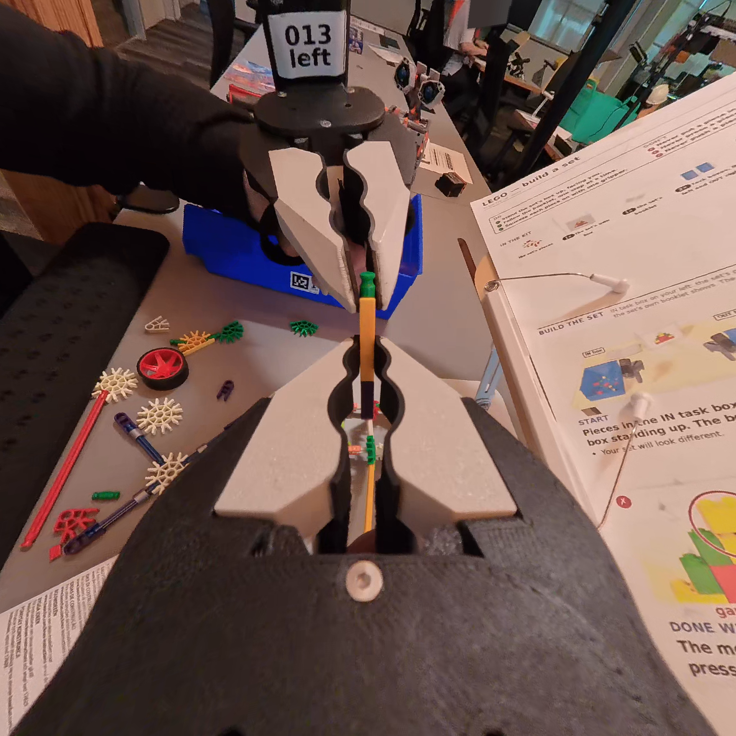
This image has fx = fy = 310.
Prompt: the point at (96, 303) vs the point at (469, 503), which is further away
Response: Between the point at (96, 303) and the point at (469, 503), the object deeper in the scene is the point at (96, 303).

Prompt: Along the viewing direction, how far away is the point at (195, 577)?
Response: The point at (195, 577) appears at a camera distance of 5.3 centimeters.

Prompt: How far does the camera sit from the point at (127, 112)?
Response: The point at (127, 112) appears at a camera distance of 28.9 centimeters.

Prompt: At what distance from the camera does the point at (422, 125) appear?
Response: From where the picture was taken, the point at (422, 125) is about 68.3 centimeters away.

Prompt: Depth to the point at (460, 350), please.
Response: The point at (460, 350) has a depth from the camera of 47.5 centimeters.

